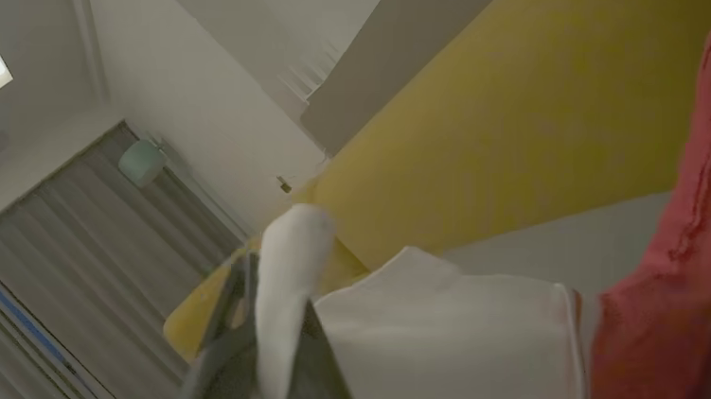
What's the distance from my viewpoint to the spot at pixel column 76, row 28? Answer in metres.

2.729 metres

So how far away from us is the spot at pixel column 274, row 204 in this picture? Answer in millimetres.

2525 millimetres

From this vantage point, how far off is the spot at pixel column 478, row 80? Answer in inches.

32.6 inches

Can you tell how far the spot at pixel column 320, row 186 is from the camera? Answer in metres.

1.501 metres

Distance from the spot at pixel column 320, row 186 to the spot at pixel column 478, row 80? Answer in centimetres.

75.7 centimetres

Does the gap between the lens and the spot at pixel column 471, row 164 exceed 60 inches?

no

